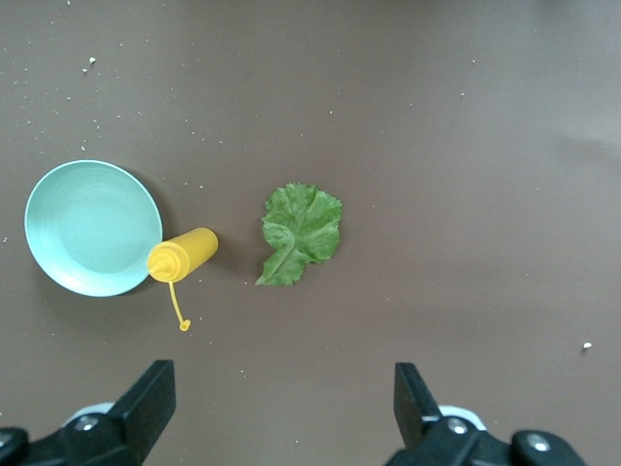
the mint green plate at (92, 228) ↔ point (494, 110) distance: 609 mm.
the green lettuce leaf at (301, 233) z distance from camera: 548 mm.
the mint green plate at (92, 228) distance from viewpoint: 555 mm.
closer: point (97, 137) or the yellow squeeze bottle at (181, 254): The yellow squeeze bottle at (181, 254).
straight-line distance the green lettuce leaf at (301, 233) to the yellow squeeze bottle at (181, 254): 183 mm.
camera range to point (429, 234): 558 mm.
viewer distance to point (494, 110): 528 mm.
